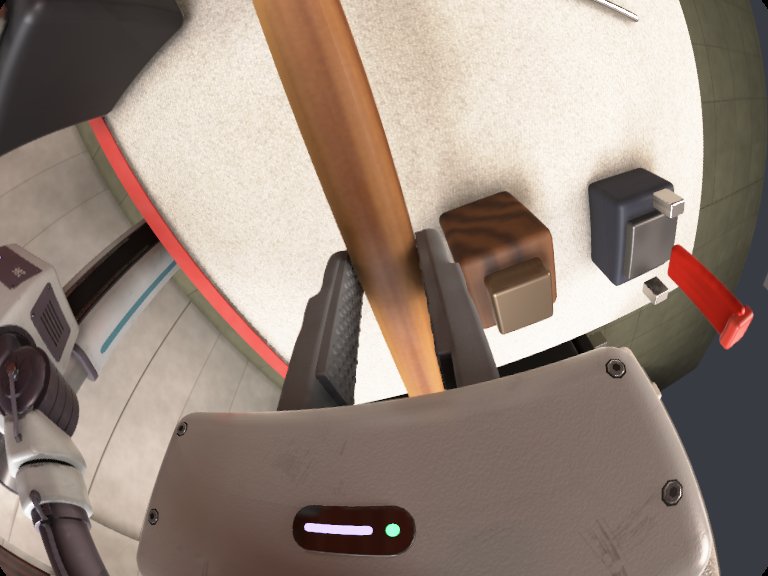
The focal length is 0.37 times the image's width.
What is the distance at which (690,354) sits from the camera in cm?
188.0

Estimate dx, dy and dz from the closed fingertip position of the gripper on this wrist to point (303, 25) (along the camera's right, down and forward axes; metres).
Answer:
(-0.027, -0.063, -0.083)

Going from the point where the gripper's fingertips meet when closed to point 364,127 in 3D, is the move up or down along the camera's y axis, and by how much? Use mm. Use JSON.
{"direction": "up", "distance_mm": 33}

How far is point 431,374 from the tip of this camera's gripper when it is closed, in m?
0.078

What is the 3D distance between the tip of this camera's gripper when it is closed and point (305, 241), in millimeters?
259

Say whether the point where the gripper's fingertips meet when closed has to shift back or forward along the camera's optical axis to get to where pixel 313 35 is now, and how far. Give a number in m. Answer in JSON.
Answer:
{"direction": "back", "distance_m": 0.081}

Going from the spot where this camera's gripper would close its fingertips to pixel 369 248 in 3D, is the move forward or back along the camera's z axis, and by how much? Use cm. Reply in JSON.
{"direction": "back", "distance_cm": 3.3}

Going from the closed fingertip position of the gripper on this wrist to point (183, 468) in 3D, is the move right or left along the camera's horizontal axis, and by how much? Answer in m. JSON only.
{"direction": "left", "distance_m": 0.046}

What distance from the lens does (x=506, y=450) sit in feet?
0.114

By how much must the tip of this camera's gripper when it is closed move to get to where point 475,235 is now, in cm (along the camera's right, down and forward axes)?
(8.9, -3.1, 12.7)

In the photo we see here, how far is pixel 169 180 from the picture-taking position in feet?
1.018

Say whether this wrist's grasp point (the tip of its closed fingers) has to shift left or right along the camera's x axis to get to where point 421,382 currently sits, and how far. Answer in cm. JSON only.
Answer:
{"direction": "right", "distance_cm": 2.1}

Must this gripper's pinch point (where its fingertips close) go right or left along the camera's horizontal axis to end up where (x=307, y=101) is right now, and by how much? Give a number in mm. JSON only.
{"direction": "left", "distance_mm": 27}

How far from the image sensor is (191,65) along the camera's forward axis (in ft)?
0.720

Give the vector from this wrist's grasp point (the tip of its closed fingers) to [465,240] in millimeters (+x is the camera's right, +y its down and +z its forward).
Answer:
(79, -26, 128)

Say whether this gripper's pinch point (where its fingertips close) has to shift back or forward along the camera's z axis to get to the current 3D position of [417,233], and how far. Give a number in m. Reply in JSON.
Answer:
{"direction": "back", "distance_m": 0.022}

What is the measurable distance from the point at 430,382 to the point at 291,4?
19.3 cm

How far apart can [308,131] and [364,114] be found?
2.0cm

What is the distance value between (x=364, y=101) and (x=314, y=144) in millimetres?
23

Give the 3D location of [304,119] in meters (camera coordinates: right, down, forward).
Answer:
(-0.027, -0.057, 0.083)
